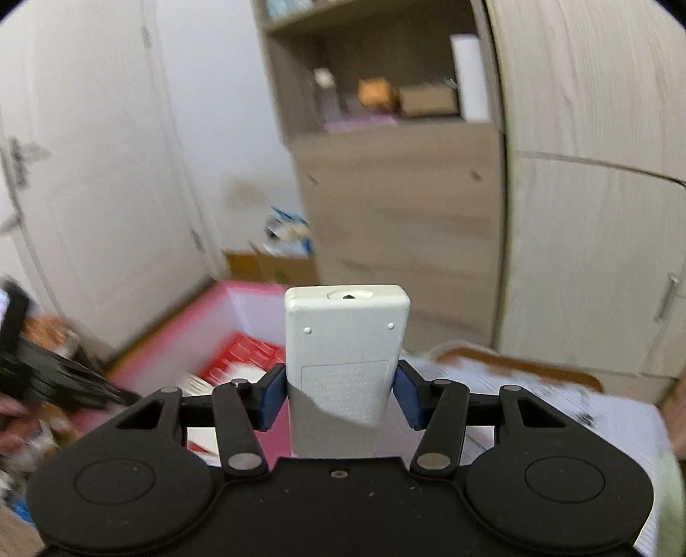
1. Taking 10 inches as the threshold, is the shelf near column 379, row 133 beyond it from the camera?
Yes
